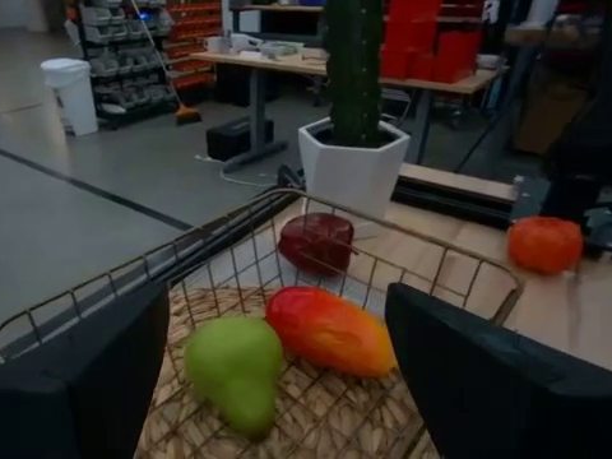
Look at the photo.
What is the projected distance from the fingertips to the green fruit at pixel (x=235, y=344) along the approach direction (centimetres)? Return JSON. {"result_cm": 16.5}
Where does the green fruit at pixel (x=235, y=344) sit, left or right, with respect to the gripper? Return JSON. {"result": "left"}
